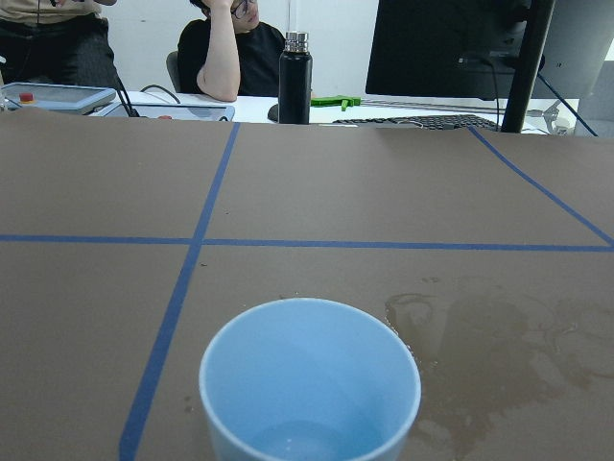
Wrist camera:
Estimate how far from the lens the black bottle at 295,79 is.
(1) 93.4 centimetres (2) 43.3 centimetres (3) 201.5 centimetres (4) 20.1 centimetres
1

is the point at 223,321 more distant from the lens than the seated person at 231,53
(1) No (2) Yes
1

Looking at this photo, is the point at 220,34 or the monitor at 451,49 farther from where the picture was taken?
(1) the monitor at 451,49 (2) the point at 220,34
2

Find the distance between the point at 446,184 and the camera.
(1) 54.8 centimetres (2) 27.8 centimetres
1

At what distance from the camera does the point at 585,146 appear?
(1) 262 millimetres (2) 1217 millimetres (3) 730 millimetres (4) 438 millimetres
3

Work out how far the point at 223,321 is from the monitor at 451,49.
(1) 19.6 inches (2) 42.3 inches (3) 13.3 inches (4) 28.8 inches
4

